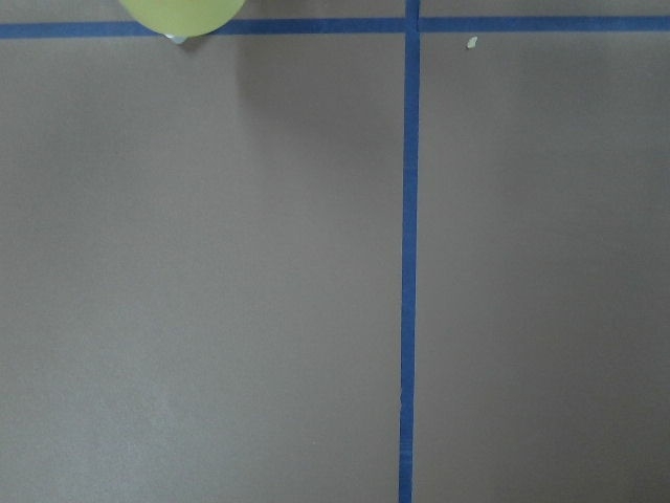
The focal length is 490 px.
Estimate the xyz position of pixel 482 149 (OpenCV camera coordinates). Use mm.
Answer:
(99, -71, 328)

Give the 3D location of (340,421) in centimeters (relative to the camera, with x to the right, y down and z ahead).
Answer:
(0.4, 12.3, 35.7)

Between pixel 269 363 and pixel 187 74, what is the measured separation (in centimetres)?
20.7

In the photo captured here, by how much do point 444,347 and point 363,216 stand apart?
0.110 meters

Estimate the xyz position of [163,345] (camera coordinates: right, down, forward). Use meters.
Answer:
(-0.124, 0.066, 0.353)

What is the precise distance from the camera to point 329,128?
12.98 inches

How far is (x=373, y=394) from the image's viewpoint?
353 millimetres

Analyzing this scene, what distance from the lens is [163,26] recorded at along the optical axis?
0.786ft

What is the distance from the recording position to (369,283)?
0.343m

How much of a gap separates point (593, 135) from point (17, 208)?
400 millimetres

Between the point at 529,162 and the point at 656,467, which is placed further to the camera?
the point at 656,467

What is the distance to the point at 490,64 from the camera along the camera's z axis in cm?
32.1

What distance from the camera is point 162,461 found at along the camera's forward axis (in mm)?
365

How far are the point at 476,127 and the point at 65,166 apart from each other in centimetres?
28.3

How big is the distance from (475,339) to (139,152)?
0.268 m

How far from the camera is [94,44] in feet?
1.071

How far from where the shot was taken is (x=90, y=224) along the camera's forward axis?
343 millimetres

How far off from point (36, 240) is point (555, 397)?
0.387m

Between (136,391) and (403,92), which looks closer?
(403,92)

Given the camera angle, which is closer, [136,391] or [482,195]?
[482,195]

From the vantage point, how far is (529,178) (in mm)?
330
